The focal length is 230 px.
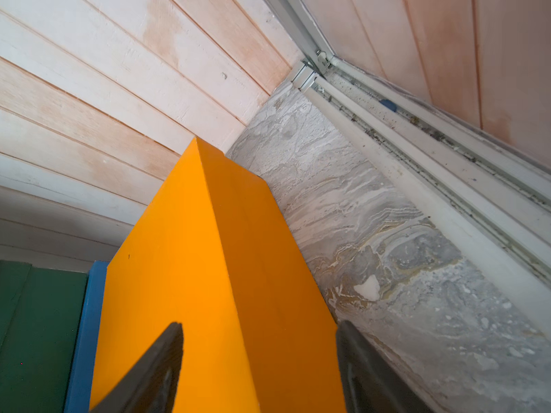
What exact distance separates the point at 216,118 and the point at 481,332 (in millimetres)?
421

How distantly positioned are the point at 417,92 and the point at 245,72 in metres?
0.259

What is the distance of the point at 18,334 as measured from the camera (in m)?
0.290

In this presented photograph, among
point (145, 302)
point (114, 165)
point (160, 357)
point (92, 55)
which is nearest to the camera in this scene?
point (160, 357)

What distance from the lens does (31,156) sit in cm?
35.5

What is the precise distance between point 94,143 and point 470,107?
50.7 cm

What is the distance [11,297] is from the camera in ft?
1.007

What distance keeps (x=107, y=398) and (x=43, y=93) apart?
42.8 cm

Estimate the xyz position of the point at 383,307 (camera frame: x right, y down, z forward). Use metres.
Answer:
(0.087, 0.077, 0.196)

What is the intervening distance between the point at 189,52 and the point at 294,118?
7.31 inches

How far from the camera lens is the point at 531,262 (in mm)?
163

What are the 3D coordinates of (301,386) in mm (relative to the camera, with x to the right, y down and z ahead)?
(15, 100, 139)

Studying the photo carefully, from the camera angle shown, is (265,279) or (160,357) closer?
(160,357)

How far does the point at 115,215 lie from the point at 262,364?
1.606 ft

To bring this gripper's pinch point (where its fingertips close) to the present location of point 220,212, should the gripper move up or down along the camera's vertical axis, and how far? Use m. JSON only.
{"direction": "up", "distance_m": 0.045}

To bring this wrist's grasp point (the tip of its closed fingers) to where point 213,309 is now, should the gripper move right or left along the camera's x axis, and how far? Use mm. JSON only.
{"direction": "left", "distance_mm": 36}

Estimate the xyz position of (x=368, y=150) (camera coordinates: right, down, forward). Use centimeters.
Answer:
(9.8, -5.5, 25.2)

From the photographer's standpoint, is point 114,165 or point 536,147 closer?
point 536,147

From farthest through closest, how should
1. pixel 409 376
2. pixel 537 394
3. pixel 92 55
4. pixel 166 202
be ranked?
pixel 92 55 → pixel 166 202 → pixel 409 376 → pixel 537 394

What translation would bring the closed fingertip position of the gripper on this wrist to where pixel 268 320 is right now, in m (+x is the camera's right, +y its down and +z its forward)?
(0.000, 0.021, 0.059)

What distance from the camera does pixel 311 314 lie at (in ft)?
0.650

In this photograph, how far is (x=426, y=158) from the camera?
222 millimetres

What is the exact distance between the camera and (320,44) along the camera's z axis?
36.7 centimetres

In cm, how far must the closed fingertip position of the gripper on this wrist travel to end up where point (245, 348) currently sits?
4.1

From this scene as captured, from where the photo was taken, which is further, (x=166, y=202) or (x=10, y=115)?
(x=10, y=115)

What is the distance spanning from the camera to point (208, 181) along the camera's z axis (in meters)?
0.206

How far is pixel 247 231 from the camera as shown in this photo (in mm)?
204
